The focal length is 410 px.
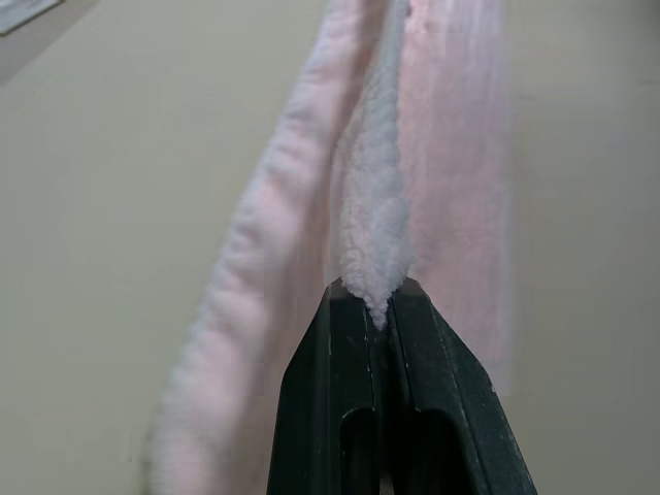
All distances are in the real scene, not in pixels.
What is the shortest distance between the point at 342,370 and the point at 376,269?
2.3 cm

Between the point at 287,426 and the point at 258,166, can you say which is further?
the point at 258,166

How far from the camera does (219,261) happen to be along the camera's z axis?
7.13 inches

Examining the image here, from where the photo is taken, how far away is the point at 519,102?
0.673 ft

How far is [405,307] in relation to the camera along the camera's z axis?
0.071 meters

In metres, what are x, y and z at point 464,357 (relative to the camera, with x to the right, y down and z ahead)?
(0.022, 0.018, 0.066)

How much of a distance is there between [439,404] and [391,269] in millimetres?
28

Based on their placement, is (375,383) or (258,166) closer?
(375,383)

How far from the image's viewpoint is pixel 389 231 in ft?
0.278

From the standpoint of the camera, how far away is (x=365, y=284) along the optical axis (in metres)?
0.076

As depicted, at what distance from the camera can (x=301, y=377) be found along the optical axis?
0.207ft

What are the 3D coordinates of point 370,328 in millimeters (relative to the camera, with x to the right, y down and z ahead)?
(7, 14, 70)

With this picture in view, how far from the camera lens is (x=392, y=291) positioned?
0.075 m

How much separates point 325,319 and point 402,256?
0.022 meters

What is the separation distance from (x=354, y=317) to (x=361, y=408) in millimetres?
17

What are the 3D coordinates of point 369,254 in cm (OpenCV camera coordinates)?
(0.8, 0.1, 8.0)

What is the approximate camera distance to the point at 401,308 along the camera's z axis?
71 mm

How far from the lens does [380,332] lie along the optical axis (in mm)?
72
